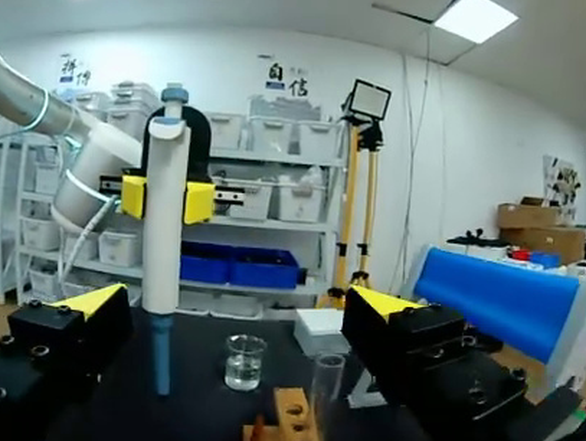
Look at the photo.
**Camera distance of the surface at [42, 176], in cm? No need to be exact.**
166 centimeters

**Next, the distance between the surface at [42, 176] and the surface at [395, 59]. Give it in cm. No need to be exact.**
328 centimeters

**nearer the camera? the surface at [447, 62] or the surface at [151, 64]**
the surface at [151, 64]

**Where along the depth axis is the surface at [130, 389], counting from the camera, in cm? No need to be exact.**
37 centimeters

